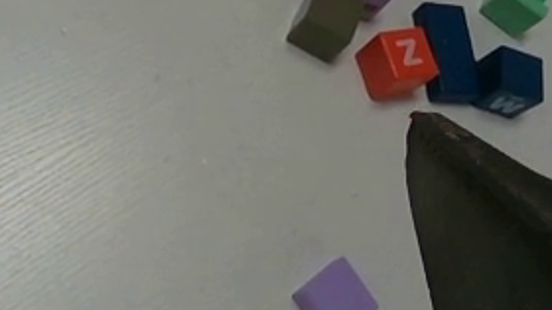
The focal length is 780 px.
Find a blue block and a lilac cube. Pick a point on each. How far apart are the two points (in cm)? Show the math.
Blue block: pixel (446, 24), depth ≈ 46.6 cm
Lilac cube: pixel (336, 301), depth ≈ 37.4 cm
Gap in the image plane ≈ 15.8 cm
Depth gap = 46.6 − 37.4 = 9.2 cm
Distance = √(gap in the image plane² + depth gap²) = √(15.8² + 9.2²) = 18.3 cm
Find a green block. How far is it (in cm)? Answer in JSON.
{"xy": [515, 4], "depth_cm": 47.9}
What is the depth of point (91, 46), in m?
0.405
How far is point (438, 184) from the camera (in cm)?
12.8
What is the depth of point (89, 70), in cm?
39.9
